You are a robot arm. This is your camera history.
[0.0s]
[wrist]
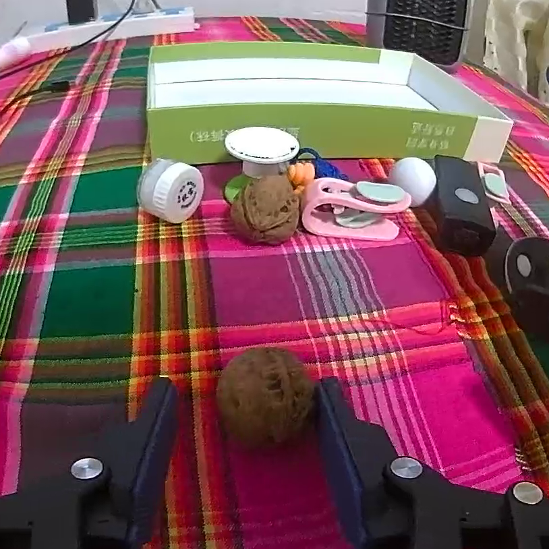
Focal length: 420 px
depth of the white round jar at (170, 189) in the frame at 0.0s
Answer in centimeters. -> 17.1 cm
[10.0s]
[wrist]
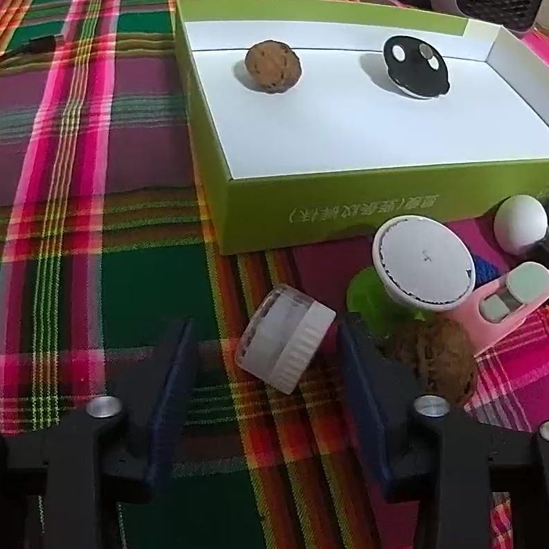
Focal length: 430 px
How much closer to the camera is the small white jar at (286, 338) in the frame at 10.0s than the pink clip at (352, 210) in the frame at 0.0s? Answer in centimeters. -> 8.0 cm
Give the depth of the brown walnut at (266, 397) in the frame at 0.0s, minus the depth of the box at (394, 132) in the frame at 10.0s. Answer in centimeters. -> -9.9 cm
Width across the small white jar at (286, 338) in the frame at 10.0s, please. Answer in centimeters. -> 1.9 cm
